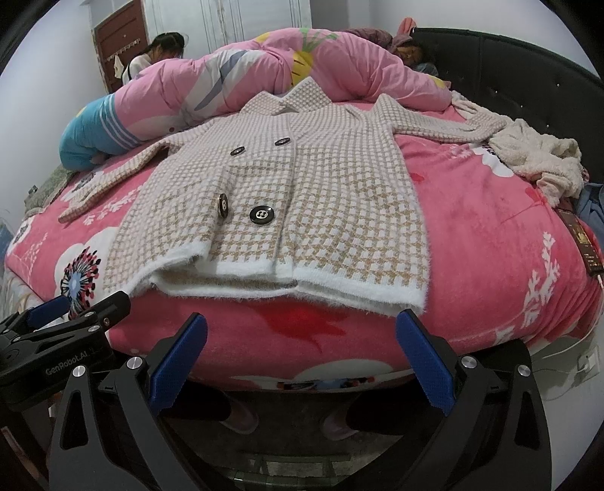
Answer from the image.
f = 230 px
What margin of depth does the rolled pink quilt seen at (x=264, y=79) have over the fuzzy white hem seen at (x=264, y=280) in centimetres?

Around 35.6 centimeters deeper.

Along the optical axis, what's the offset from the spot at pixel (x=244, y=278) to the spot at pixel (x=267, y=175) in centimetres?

Around 10.5 centimeters, I think.

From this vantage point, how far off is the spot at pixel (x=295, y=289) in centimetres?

I'd estimate 19.7 centimeters.

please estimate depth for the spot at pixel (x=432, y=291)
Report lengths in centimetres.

Estimated at 19.3 centimeters.

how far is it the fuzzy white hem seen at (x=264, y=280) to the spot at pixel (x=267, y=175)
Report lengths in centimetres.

16.6 centimeters or so.

